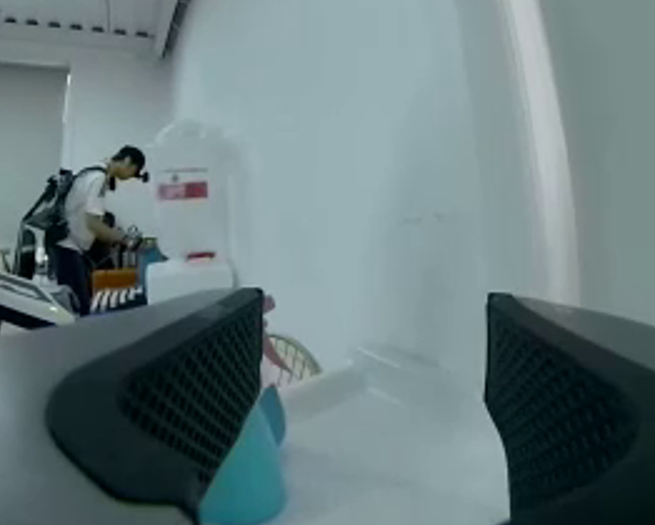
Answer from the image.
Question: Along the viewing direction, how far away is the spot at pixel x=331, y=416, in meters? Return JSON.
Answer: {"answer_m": 0.51}

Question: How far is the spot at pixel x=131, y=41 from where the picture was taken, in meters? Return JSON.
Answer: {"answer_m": 3.29}

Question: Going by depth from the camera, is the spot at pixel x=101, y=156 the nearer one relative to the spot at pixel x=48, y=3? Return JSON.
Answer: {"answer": false}

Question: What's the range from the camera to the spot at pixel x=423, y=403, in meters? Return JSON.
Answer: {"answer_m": 0.51}

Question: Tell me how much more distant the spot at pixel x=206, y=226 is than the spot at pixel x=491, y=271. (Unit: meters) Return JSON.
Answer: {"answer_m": 0.89}

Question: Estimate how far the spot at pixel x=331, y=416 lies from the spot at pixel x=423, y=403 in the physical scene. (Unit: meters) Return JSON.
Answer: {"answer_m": 0.12}

